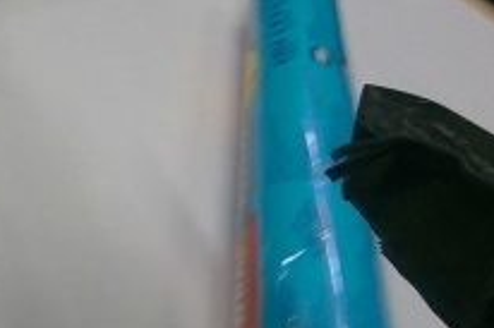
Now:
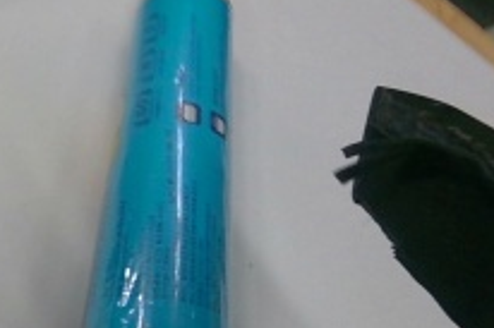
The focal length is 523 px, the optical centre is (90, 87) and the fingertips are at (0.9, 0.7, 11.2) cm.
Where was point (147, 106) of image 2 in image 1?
[281, 52]
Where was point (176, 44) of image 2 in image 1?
[301, 7]
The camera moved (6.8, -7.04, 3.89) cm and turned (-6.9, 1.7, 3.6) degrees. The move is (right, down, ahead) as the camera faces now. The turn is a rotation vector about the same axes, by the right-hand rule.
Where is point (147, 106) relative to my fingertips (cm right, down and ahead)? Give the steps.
Match in image 1: (281, 52)
Lens distortion: small
Without the rotation = (281, 52) rotated by (6.9, -1.7, -3.6) degrees = (262, -23)
Disparity in y = -23 - 106 = -129 px
Pixels from centre = -23 - 87 = -110 px
Depth = (focal length * move down - pixels from centre * move ahead) / disparity = (523 * (-7.04) - (-110) * 3.89) / (-129) = (-3681.92 - (-427.9)) / (-129) = -3254.02 / (-129) = 25.2 cm
Right of the camera = (x - centre x) * depth / focal length = (147 - 90) * 25.2 / 523 = 2.7 cm
Down from the camera = (y - centre y) * depth / focal length = (106 - 87) * 25.2 / 523 = 0.9 cm
From the fingertips = (right, down, depth) - fingertips = (2.7, 0.9, 25.2) - (0.9, 0.7, 11.2) = (1.8, 0.2, 14.0) cm
Between the fingers? no
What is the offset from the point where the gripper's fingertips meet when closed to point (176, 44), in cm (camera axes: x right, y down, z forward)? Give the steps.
Match in image 1: (301, 7)
Lens distortion: small
Without the rotation = (301, 7) rotated by (6.9, -1.7, -3.6) degrees = (281, -71)
Disparity in y = -71 - 44 = -115 px
Pixels from centre = -71 - 87 = -158 px
Depth = (focal length * move down - pixels from centre * move ahead) / disparity = (523 * (-7.04) - (-158) * 3.89) / (-115) = (-3681.92 - (-614.62)) / (-115) = -3067.3 / (-115) = 26.7 cm
Right of the camera = (x - centre x) * depth / focal length = (176 - 90) * 26.7 / 523 = 4.4 cm
Down from the camera = (y - centre y) * depth / focal length = (44 - 87) * 26.7 / 523 = -2.2 cm
From the fingertips = (right, down, depth) - fingertips = (4.4, -2.2, 26.7) - (0.9, 0.7, 11.2) = (3.5, -2.9, 15.5) cm
Between the fingers? no
